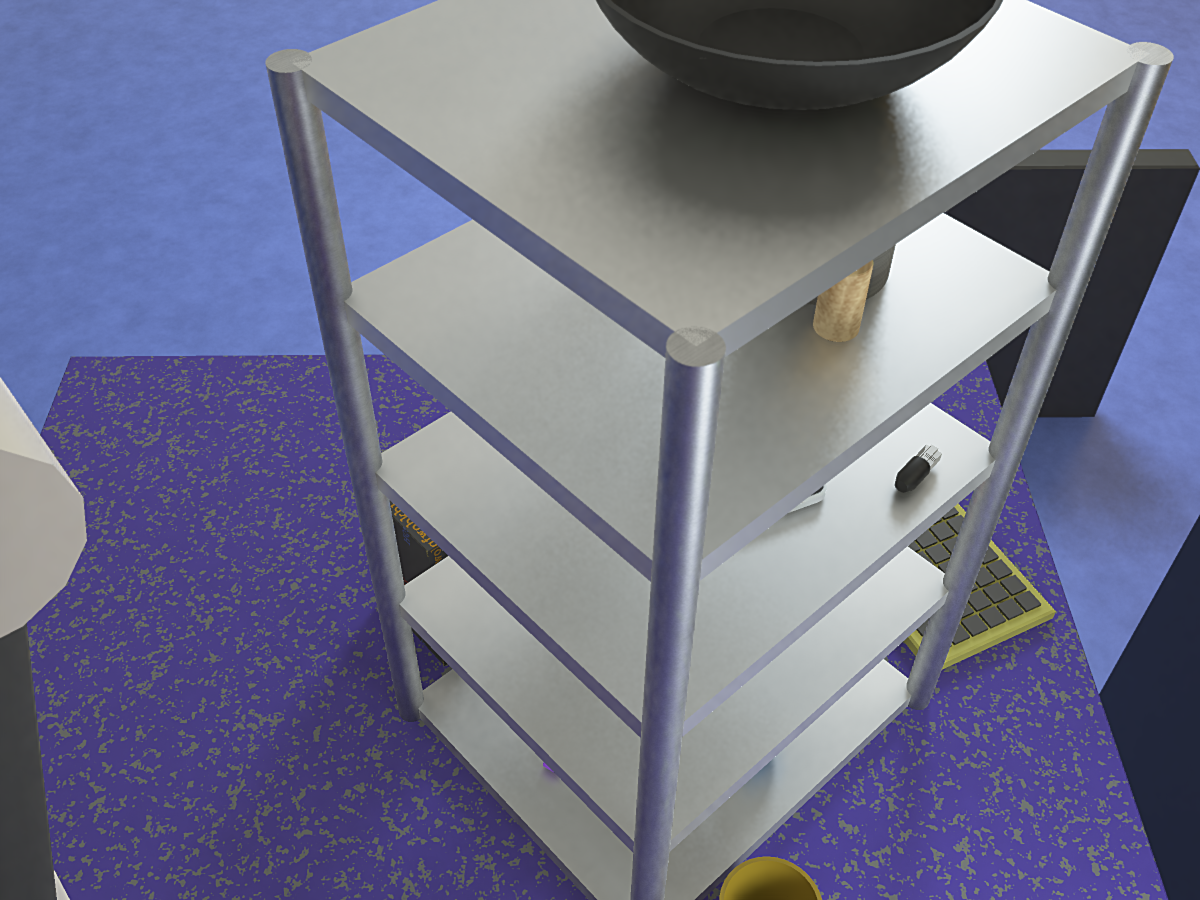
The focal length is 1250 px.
Quick one: depth of the spot at [569, 687]? Measure in cm. Roughly is fine. Digits only.
=> 85
I want to know how far the cylinder at [843, 306] is from the plug at [917, 468]. Measure in cm. Roughly is fine. Digits only.
=> 17
Not the pixel distance, the real one: how far is the spot at [953, 99] from the spot at [569, 687]? Measure in cm. Roughly is fine. Digits only.
=> 46
is the spot at [857, 582] closer than 200 centimetres to the camera
=> Yes.
the depth at the plug at [917, 468]? Measure in cm. Roughly is fine. Digits only.
=> 78
The spot at [1043, 602] and the spot at [953, 99]: which is further from the camera?
=> spot at [1043, 602]
